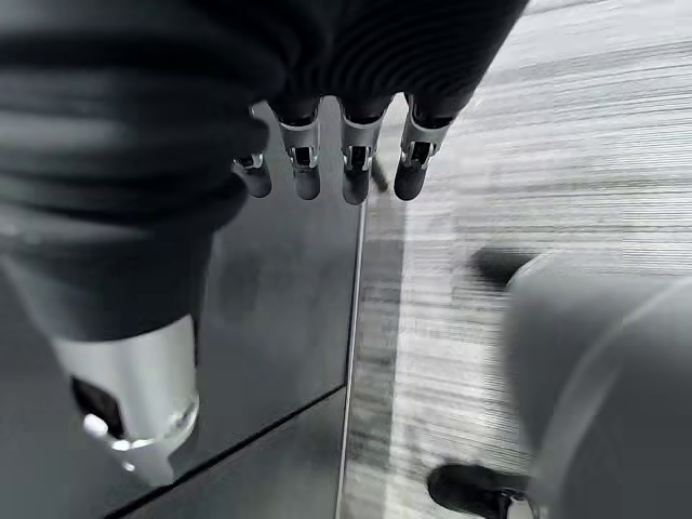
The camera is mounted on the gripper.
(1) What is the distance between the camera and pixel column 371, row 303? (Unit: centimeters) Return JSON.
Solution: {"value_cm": 64.0}
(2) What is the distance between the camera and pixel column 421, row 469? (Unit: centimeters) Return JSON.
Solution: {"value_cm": 56.8}
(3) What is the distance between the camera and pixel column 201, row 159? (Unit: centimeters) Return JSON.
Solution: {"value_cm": 6.1}
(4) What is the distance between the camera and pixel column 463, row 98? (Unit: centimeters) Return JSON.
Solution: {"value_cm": 10.3}
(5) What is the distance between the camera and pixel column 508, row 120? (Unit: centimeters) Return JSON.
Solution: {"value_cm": 59.1}
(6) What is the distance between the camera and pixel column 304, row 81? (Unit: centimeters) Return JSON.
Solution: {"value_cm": 8.3}
